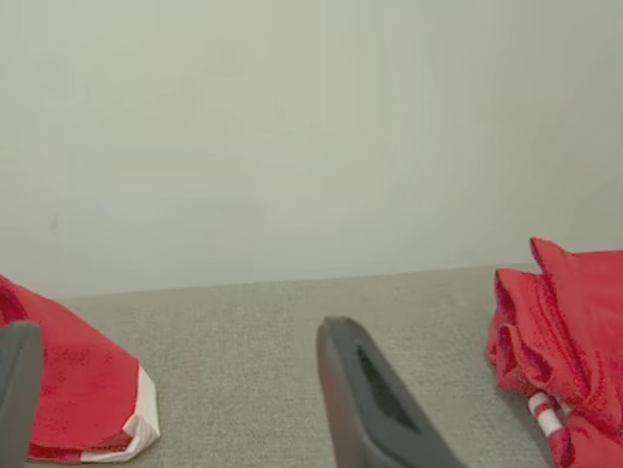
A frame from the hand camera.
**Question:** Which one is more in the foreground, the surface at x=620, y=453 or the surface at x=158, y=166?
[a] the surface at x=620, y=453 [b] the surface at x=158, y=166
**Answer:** [a]

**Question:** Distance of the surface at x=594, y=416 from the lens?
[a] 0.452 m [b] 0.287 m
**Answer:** [b]

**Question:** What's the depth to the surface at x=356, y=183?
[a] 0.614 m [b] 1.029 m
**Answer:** [a]

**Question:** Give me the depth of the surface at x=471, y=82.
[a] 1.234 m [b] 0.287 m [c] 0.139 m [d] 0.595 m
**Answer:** [d]

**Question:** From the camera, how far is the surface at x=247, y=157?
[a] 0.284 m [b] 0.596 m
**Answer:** [b]

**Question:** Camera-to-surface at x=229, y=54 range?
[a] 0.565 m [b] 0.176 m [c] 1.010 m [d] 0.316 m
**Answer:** [a]

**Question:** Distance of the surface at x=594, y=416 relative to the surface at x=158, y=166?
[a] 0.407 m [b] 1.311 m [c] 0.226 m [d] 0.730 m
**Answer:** [a]

